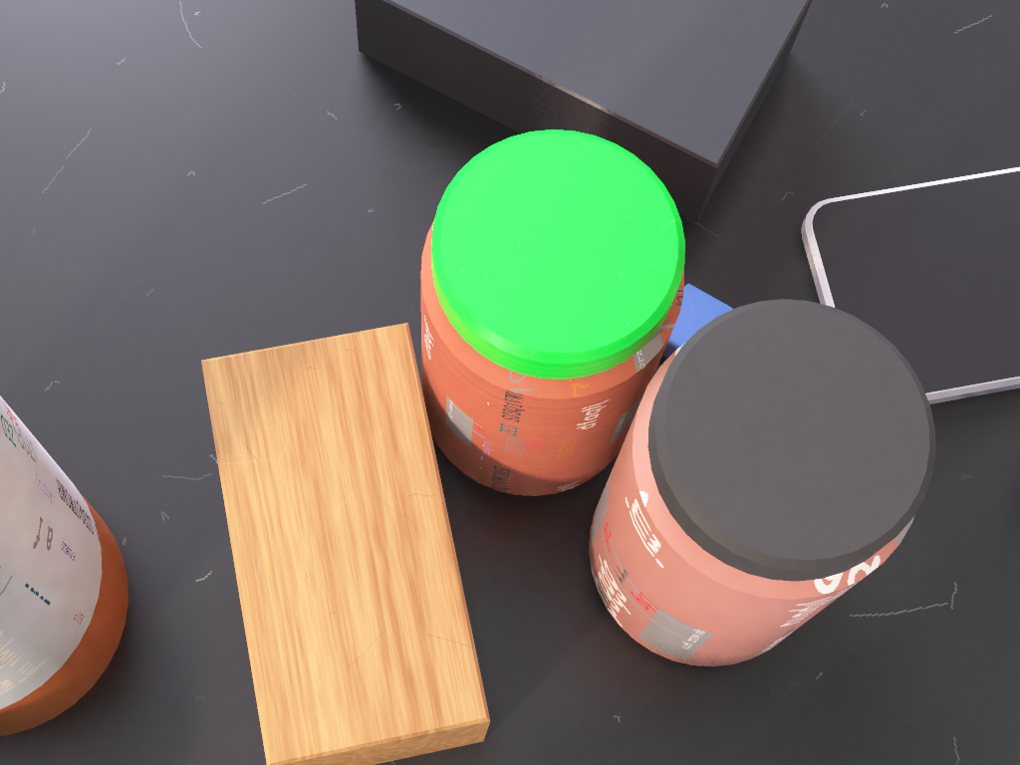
From the lens, the block near (344, 552) is about 41.2 centimeters away.
The spot at pixel (701, 427) sits 34.7 centimeters from the camera.
Comparing how far the spot at pixel (722, 42) and the jar near (546, 308) are from the camera, the nearer is the jar near (546, 308).
A straight line from the block near (344, 552) to the jar near (546, 308) would be 9.3 centimeters long.
In camera coordinates, the spot at pixel (619, 432) has a depth of 43.7 centimeters.
The z-distance from the camera to the spot at pixel (578, 225) is 37.2 centimeters.
The estimated depth of the spot at pixel (927, 493) from the camera is 48.0 centimeters.
The spot at pixel (579, 71) is at a depth of 47.5 centimeters.
